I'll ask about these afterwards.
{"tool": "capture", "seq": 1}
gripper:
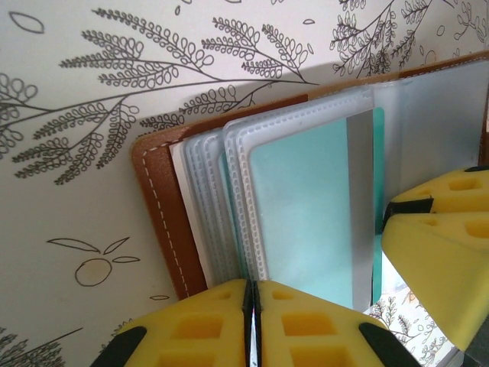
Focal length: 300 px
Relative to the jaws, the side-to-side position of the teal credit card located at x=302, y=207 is 1.5cm right.
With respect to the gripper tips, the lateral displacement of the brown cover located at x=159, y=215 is 2.5cm left.
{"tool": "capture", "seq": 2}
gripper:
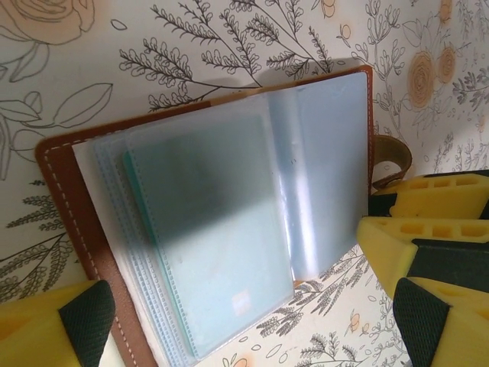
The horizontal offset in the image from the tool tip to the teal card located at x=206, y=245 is 1.7cm left.
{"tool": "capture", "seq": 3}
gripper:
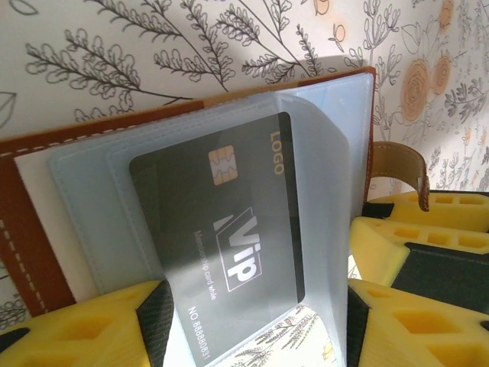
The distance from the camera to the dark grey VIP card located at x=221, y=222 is 9.8cm.
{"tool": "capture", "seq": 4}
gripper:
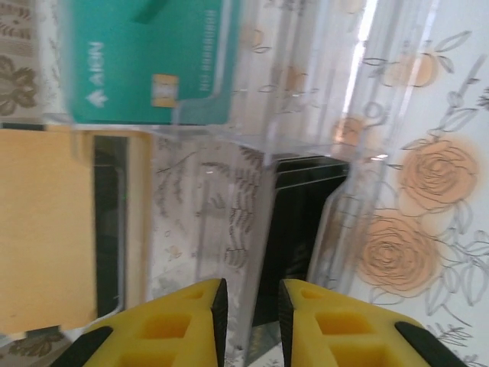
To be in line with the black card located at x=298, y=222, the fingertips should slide 1.8cm right.
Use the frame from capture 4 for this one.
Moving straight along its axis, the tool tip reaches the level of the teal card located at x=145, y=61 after 3.2cm.
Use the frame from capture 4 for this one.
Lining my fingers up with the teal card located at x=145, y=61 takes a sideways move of 3.4cm left.
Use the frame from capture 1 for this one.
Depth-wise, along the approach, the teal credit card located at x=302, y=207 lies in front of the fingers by 0.9cm.
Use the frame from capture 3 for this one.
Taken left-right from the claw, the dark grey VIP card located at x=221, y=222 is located 1.0cm left.
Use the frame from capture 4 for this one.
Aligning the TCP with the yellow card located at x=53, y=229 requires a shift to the left.
